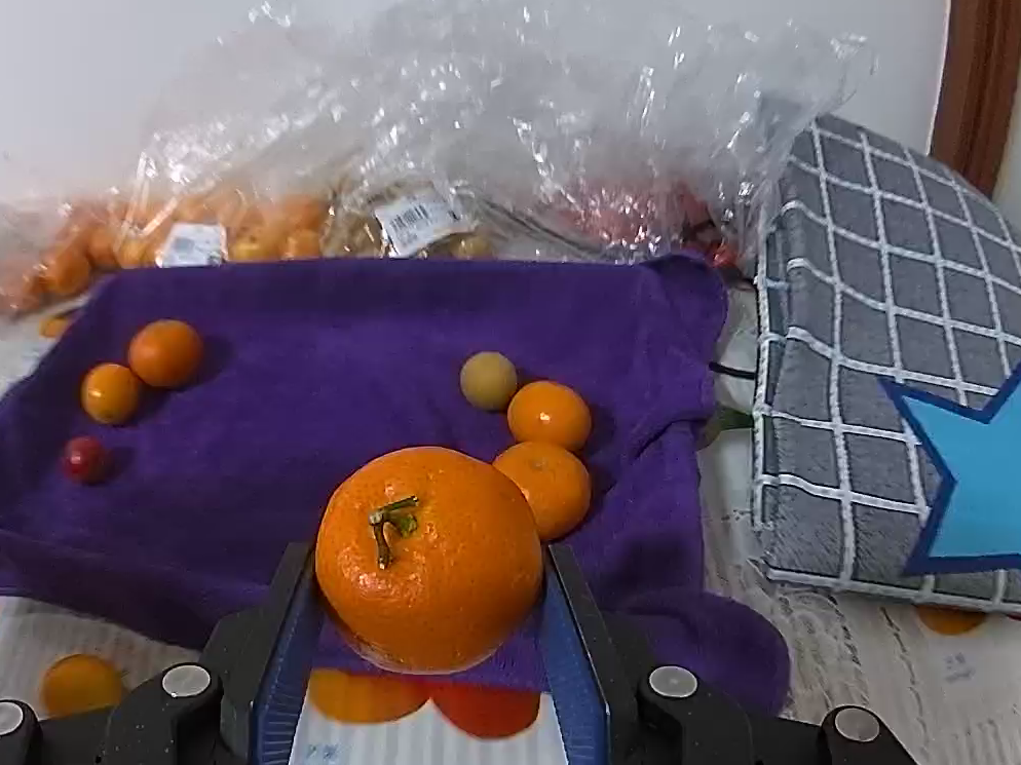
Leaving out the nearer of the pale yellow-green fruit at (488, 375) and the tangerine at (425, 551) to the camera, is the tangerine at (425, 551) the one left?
no

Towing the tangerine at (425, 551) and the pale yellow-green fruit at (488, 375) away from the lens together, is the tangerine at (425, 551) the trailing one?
yes

